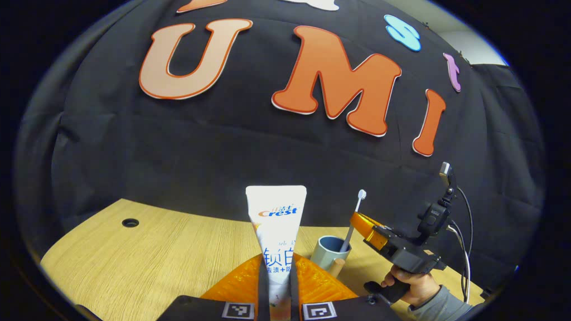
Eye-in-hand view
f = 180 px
Q: Which lies at the greater depth: the spot at pixel (x=167, y=111) or the spot at pixel (x=405, y=184)?
A: The spot at pixel (x=405, y=184).
Q: Work out how far the spot at pixel (x=403, y=199) is from the camera's viewpoint.
A: 0.674 meters.
Q: Is the distance from the camera to the spot at pixel (x=409, y=140) smaller than the distance from the camera to the spot at pixel (x=158, y=99)?
A: No.
Q: If you stretched a string from the spot at pixel (x=409, y=140) straight to the spot at pixel (x=197, y=129), how long would it be?
A: 0.735 meters.
